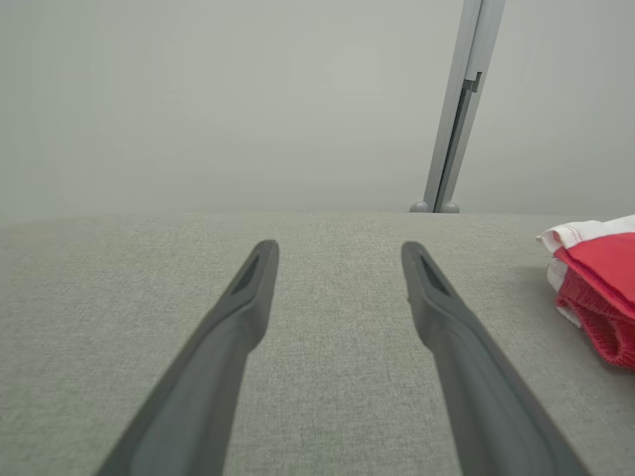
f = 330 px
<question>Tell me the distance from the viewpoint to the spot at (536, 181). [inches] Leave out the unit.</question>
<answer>25.4</answer>
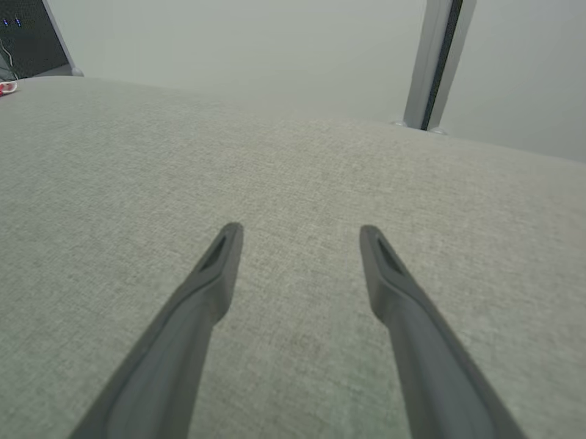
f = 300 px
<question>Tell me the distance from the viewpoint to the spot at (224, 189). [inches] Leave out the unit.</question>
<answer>7.3</answer>
